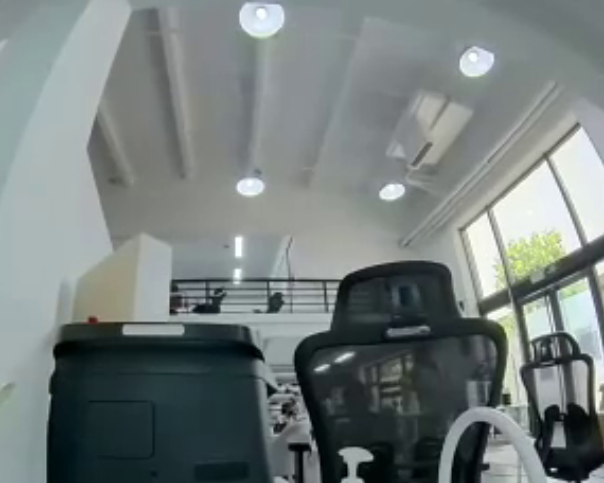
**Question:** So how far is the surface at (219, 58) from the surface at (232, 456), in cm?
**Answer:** 598.2cm

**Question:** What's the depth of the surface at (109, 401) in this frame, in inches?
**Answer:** 20.9in

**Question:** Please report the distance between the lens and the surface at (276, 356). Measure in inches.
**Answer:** 242.0in

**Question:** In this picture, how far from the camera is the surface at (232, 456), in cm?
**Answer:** 56.5cm

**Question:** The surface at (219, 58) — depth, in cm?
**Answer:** 523.1cm

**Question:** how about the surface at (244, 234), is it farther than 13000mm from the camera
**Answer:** no

